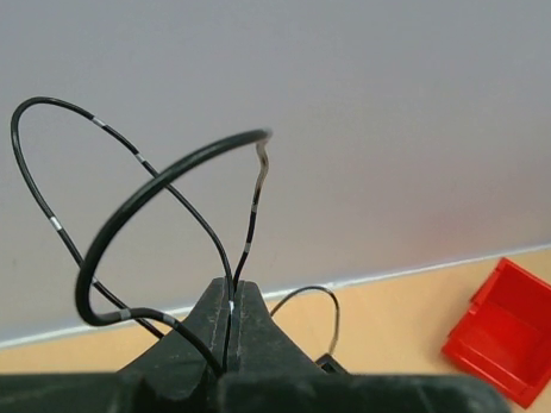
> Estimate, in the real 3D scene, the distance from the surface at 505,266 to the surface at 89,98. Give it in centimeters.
59.7
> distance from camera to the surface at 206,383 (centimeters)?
6.9
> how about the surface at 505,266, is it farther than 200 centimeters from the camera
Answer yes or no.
no
